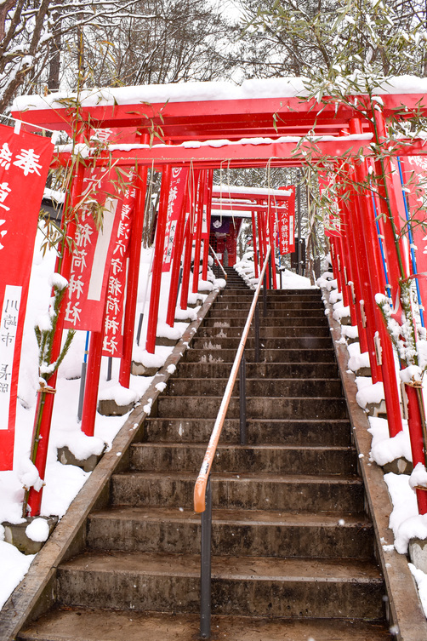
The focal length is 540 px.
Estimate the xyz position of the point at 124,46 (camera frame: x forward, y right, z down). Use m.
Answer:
(12.39, -2.05, -6.31)

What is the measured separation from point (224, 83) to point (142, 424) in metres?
3.47

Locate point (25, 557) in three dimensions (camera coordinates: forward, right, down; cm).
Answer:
(392, -134, 168)

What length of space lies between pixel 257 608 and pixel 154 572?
0.73 meters

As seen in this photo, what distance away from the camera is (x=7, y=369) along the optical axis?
12.1 ft

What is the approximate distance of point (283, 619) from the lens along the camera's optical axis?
3.56 meters

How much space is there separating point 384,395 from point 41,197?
333 cm

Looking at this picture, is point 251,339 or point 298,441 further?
point 251,339

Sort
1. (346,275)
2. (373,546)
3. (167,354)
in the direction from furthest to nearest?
(346,275), (167,354), (373,546)

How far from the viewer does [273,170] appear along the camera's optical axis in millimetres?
22336

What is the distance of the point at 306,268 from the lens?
2578 centimetres

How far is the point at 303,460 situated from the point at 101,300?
90.4 inches

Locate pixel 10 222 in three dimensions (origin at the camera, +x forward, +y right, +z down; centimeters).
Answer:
(374, -140, -67)

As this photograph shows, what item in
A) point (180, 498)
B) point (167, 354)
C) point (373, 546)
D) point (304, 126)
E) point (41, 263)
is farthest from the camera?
point (41, 263)

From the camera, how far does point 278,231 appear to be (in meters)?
15.4

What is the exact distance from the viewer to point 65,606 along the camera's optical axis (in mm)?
3785

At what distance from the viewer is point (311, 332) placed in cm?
805

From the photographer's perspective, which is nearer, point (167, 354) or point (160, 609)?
point (160, 609)

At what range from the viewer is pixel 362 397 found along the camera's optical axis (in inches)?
208

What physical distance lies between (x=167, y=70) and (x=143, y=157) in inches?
355

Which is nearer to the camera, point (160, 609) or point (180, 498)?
point (160, 609)

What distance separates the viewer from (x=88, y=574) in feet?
12.5

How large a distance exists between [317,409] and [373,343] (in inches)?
36.3
